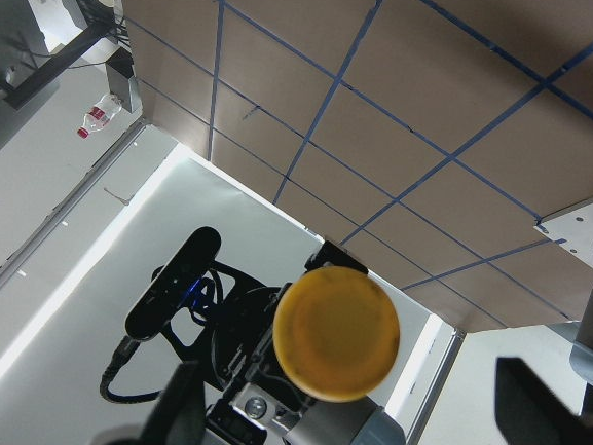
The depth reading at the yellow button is 0.19 m.
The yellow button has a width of 0.05 m.
